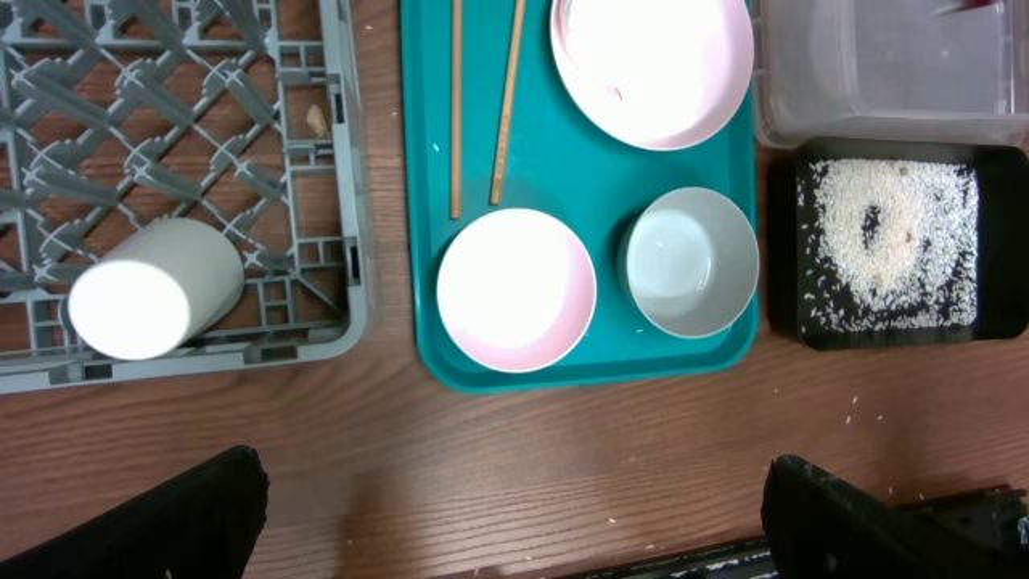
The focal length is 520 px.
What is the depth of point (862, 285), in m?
0.508
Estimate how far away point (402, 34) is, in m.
0.393
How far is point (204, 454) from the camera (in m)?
0.382
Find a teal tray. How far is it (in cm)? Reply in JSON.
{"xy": [584, 177], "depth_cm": 44.1}
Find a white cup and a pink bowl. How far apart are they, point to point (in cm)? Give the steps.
White cup: at (163, 287), depth ≈ 27.1 cm
Pink bowl: at (516, 287), depth ≈ 41.2 cm
Offset in the image plane ≈ 18.5 cm
Depth offset = 41.2 - 27.1 = 14.1 cm
Distance = sqrt(offset in the image plane^2 + depth offset^2) = sqrt(18.5^2 + 14.1^2) = 23.3 cm
